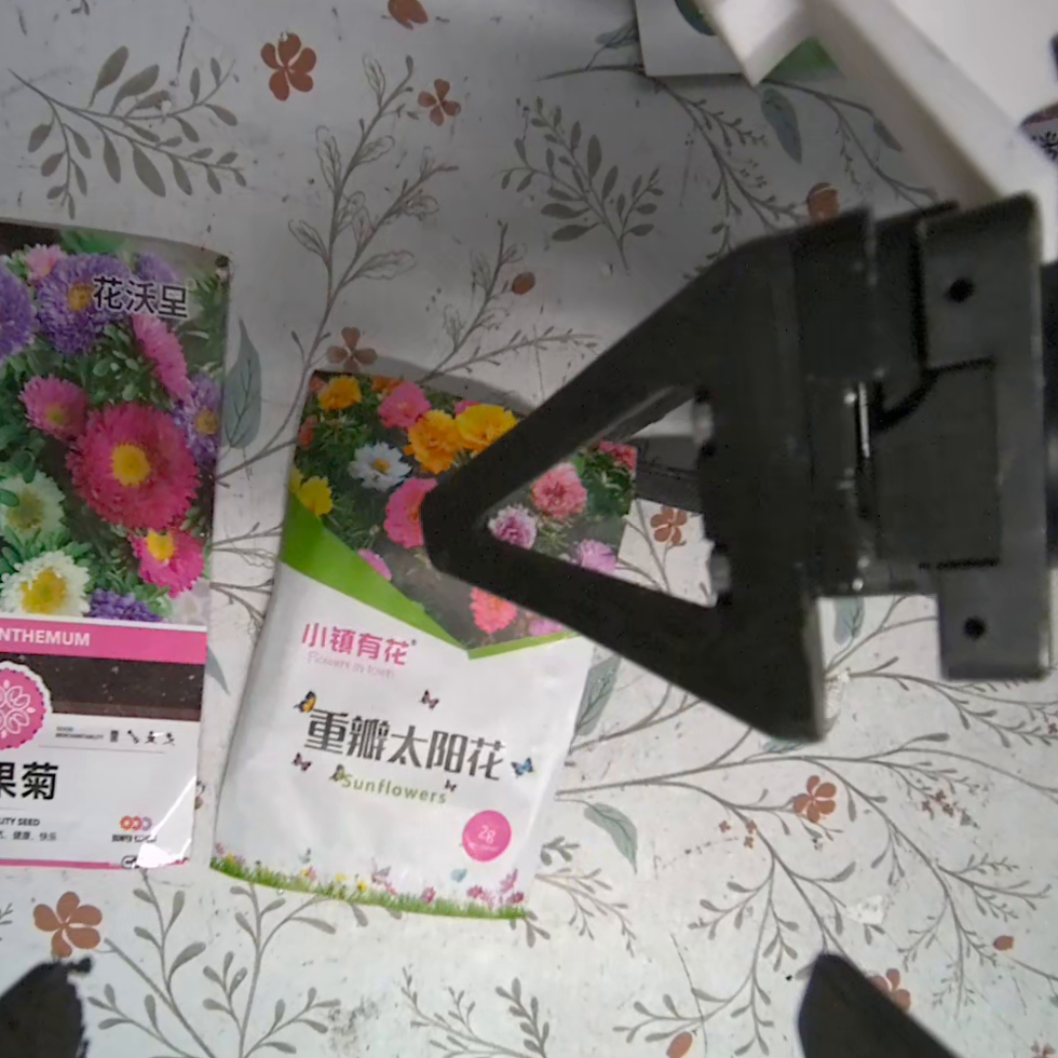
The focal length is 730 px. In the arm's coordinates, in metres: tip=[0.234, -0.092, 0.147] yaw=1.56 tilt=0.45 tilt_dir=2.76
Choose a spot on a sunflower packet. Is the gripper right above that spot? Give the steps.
Sunflower packet: pixel (399, 747)
Going straight down, the gripper lands at: (352, 736)
Offset right in the image ≈ 0.015 m
Offset up in the image ≈ -0.004 m
Image right, in the arm's axes = (cos(yaw), sin(yaw)) = (cos(1.56), sin(1.56)) = (0.011, 1.000)
Image up, in the arm's axes = (-sin(yaw), cos(yaw)) = (-1.000, 0.011)
Move = offset right × image right + offset up × image up = 0.015 × (0.011, 1.000) + (-0.004) × (-1.000, 0.011) = (0.004, 0.015) m
Target = tip + move = (0.234, -0.092) + (0.004, 0.015) = (0.238, -0.077) m
Length of the move = √(0.004² + 0.015²) = 0.016 m
Lined up (within 0.02 m)? 0.016 < 0.02, so yes
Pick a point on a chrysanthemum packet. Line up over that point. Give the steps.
Chrysanthemum packet: pixel (0, 568)
Going straight down, the gripper lands at: (352, 736)
Offset right in the image ≈ -0.102 m
Offset up in the image ≈ 0.051 m
Image right, in the arm's axes = (cos(yaw), sin(yaw)) = (cos(1.56), sin(1.56)) = (0.011, 1.000)
Image up, in the arm's axes = (-sin(yaw), cos(yaw)) = (-1.000, 0.011)
Move = offset right × image right + offset up × image up = -0.102 × (0.011, 1.000) + 0.051 × (-1.000, 0.011) = (-0.052, -0.101) m
Target = tip + move = (0.234, -0.092) + (-0.052, -0.101) = (0.182, -0.193) m
Length of the move = √((-0.052)² + (-0.101)²) = 0.114 m
Lined up to begin with (within 0.02 m)? 0.114 ≥ 0.02, so no
